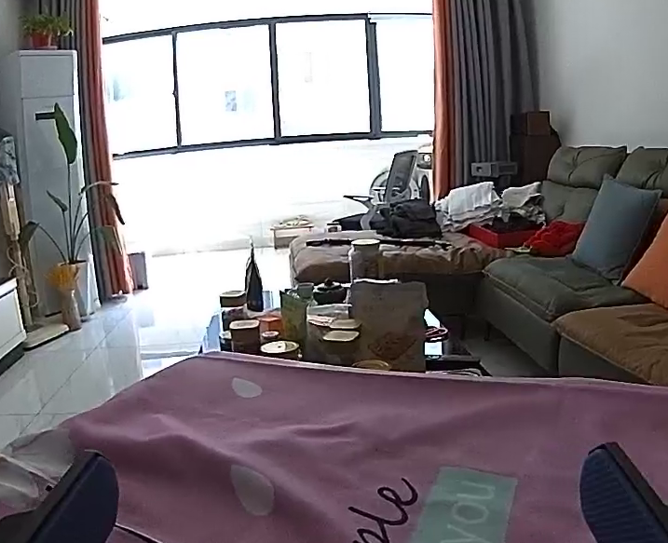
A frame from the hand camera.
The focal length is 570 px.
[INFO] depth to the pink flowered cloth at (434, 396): 0.41 m
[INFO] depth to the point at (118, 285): 3.62 m
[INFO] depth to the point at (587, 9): 2.73 m
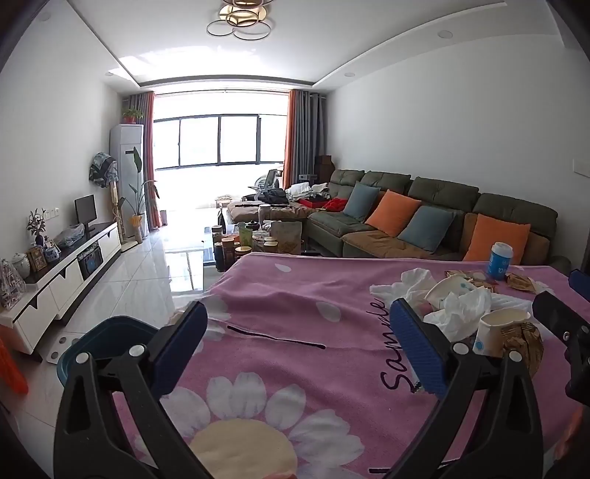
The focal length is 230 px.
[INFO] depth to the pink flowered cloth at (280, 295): 0.31 m
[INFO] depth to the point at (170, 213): 3.86 m
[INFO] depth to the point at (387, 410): 0.15 m
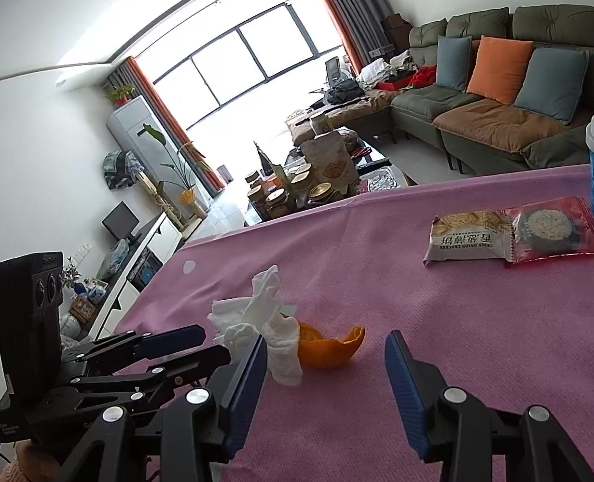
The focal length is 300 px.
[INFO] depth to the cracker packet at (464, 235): 0.17 m
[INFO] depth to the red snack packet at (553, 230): 0.14 m
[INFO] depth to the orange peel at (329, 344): 0.15 m
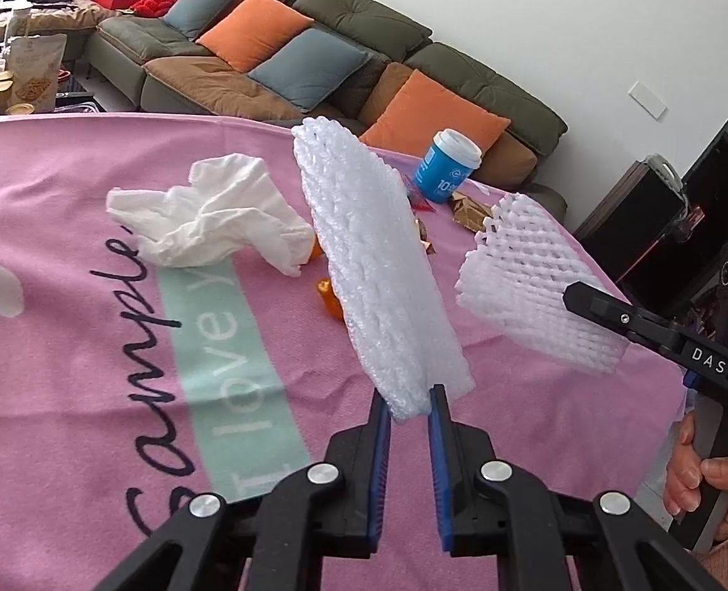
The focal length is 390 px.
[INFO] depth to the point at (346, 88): 1.33 m
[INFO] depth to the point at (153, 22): 1.36 m
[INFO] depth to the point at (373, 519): 0.07 m
